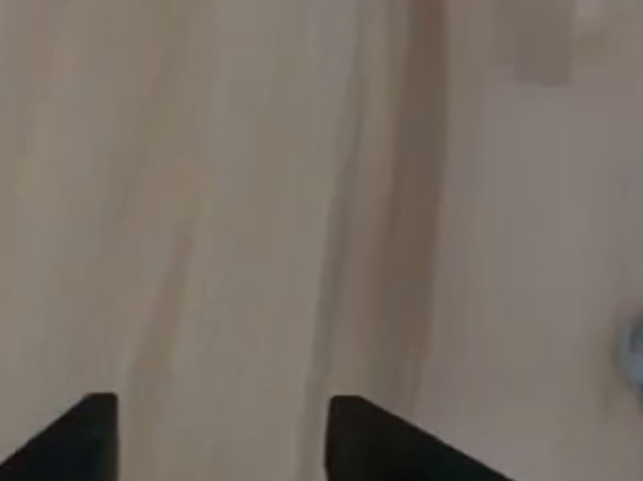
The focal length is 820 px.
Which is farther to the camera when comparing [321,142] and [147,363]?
[321,142]

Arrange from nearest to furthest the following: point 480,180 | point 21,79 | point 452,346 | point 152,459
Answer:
1. point 152,459
2. point 21,79
3. point 452,346
4. point 480,180

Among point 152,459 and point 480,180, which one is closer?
point 152,459

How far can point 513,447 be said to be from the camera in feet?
1.424

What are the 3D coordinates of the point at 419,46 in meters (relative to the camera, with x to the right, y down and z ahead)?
(0.052, -0.110, 0.493)

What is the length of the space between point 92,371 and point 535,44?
0.339 m

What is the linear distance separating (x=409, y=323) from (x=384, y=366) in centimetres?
2.7

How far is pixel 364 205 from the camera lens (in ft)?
1.513

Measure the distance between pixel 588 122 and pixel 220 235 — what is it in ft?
0.900

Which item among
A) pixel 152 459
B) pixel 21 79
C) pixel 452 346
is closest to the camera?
pixel 152 459

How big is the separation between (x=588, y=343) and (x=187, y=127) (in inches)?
10.16

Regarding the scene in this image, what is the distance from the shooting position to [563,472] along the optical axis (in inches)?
17.08

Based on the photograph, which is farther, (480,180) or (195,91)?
(480,180)

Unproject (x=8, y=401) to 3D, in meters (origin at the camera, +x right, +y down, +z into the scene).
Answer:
(-0.108, 0.056, 0.265)

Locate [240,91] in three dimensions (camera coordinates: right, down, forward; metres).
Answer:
(-0.031, -0.056, 0.311)

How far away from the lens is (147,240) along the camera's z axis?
0.949ft

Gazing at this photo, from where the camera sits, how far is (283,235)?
11.69 inches

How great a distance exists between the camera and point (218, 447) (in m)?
0.272

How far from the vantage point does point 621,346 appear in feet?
1.482

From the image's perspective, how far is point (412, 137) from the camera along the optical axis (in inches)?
18.74

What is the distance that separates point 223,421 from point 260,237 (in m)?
0.067

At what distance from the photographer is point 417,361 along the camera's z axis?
0.440 metres

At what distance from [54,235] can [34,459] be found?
0.219m
